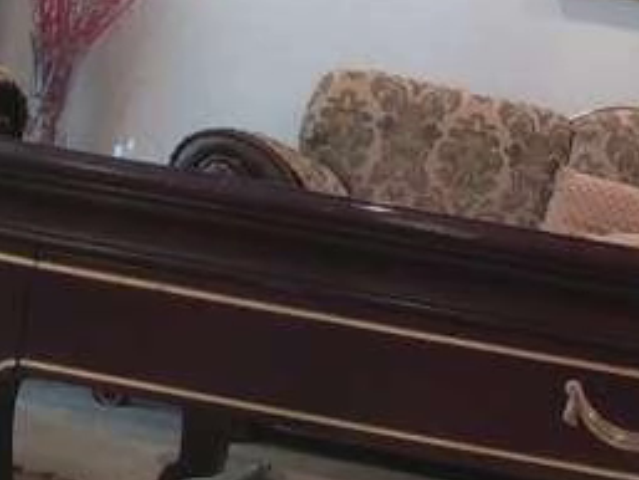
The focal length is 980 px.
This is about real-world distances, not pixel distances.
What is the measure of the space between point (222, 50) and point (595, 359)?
249.5 cm

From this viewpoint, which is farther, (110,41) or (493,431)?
(110,41)

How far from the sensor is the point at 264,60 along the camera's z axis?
3141mm

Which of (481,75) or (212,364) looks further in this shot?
(481,75)

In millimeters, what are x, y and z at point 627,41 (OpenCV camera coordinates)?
(950, -616, 2924)

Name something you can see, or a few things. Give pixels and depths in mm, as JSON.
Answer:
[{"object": "table", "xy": [545, 329], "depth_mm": 843}]

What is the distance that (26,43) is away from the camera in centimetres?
331.0

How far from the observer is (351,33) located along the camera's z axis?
3.092 meters

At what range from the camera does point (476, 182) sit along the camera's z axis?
267.6cm

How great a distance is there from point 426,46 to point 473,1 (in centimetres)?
20.3

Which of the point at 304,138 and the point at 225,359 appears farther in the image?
the point at 304,138

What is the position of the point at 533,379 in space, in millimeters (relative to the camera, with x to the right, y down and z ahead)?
(190, 124, 848)

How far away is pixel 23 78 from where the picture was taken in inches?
129.46

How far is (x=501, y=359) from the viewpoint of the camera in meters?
0.853

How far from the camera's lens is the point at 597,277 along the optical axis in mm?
814

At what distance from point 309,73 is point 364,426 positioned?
2339 mm

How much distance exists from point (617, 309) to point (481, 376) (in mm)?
135

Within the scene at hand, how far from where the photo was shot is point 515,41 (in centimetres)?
299.2
